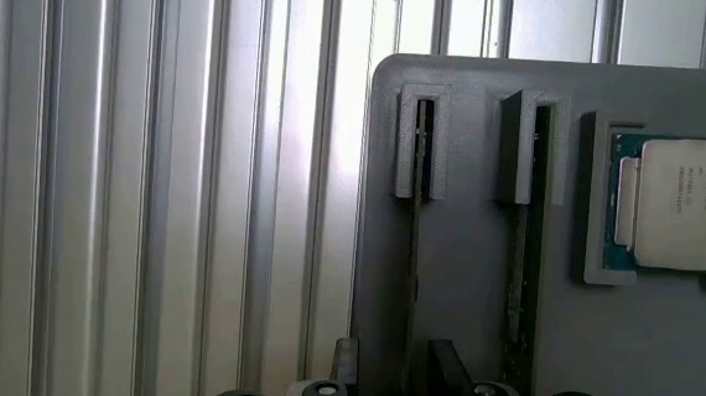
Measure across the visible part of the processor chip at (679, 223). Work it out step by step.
True span ≈ 4.2 cm
Edge pixels: (677, 270), (683, 139)
Span in pixels = √((683 - 677)² + (270 - 139)²) = 131 px
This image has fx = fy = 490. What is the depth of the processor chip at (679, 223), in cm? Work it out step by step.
Depth = focal length · true span / span in pixels = 490 · 4.2 / 131 = 15.7 cm
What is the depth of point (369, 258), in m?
0.17
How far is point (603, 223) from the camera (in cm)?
15.9
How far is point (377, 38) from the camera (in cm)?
17.6
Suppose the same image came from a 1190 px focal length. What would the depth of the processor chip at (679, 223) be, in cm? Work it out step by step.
Depth = focal length · true span / span in pixels = 1190 · 4.2 / 131 = 38.2 cm
